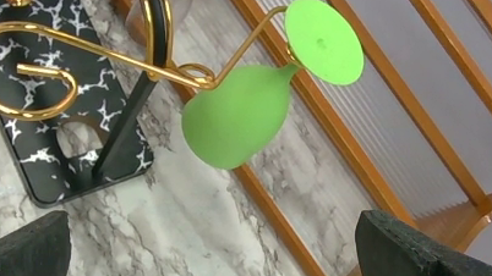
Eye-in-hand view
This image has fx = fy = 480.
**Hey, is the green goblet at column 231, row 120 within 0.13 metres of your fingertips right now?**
no

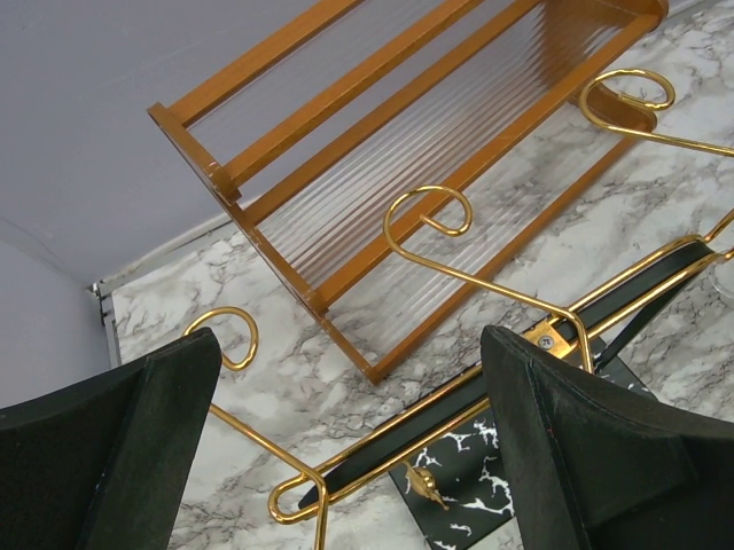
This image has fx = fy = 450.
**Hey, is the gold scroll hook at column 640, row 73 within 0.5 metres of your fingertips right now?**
yes

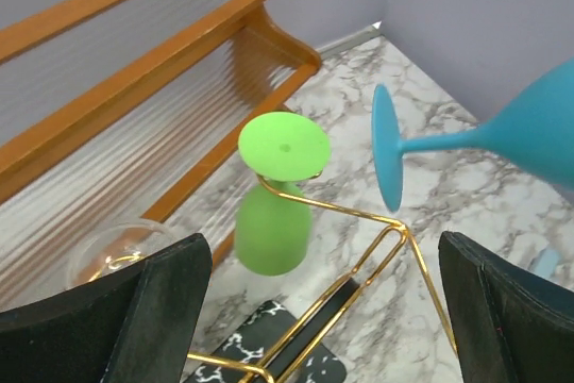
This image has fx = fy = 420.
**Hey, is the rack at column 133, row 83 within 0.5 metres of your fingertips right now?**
yes

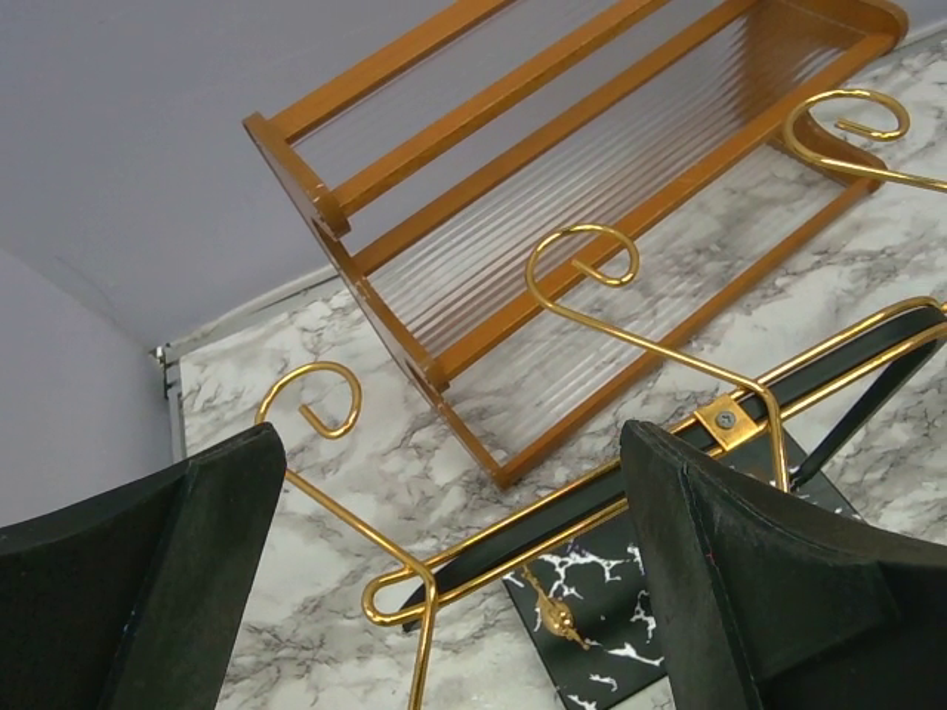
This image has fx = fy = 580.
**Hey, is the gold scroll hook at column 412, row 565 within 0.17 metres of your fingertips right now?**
yes

